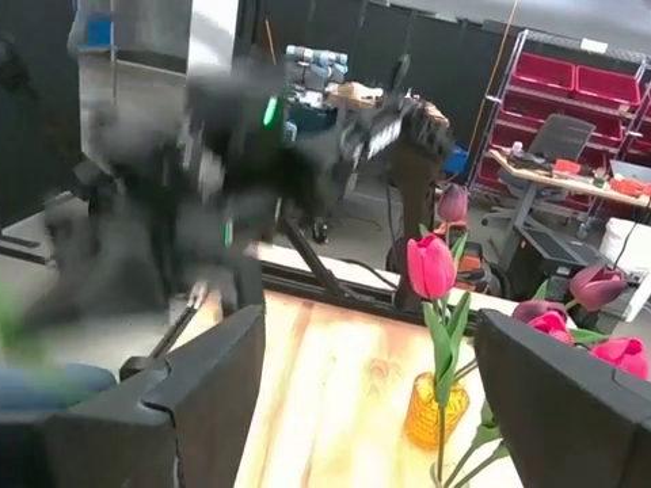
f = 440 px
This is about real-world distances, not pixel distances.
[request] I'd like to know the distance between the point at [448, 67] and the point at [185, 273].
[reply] Roughly 4.410 m in a straight line.
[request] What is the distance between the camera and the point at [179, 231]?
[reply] About 0.269 m.
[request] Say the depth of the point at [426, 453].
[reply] Approximately 0.560 m.
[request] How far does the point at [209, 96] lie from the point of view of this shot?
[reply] The depth is 0.289 m.
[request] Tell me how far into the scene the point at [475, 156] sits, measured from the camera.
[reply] Looks like 4.226 m.
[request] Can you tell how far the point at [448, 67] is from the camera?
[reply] 4.137 m, roughly.
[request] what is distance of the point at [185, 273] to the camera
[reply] 0.261 m or so.
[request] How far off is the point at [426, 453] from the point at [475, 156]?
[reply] I get 4.054 m.
